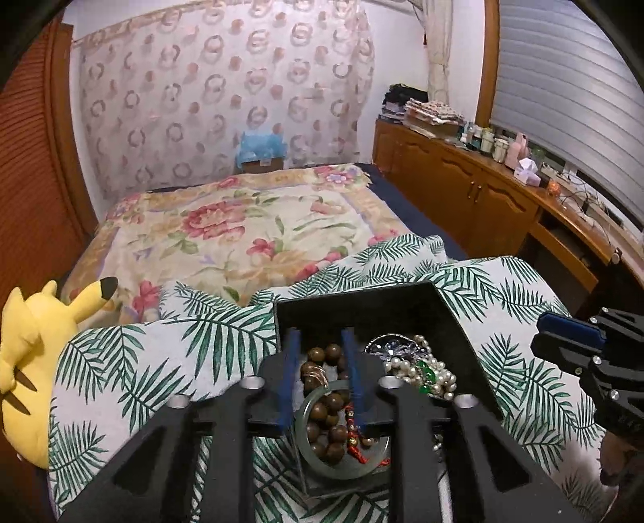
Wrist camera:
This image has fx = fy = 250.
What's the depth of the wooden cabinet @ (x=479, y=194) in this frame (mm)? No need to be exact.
Approximately 1106 millimeters.
